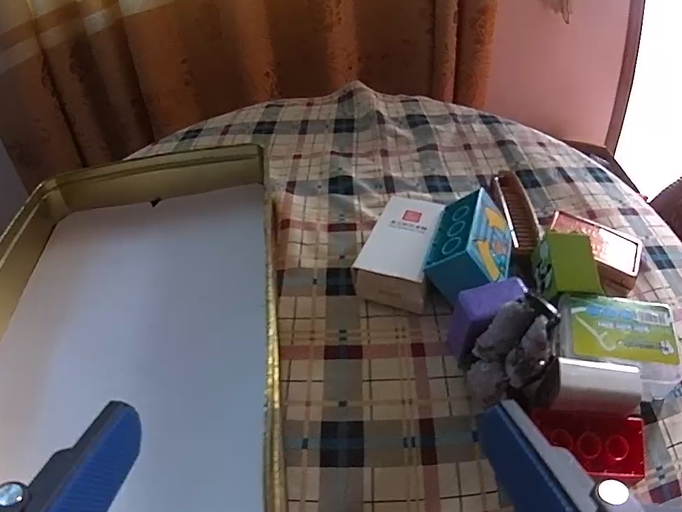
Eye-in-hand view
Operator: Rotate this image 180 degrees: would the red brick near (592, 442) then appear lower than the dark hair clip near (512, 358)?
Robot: no
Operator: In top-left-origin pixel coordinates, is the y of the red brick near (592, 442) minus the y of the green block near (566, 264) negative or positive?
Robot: positive
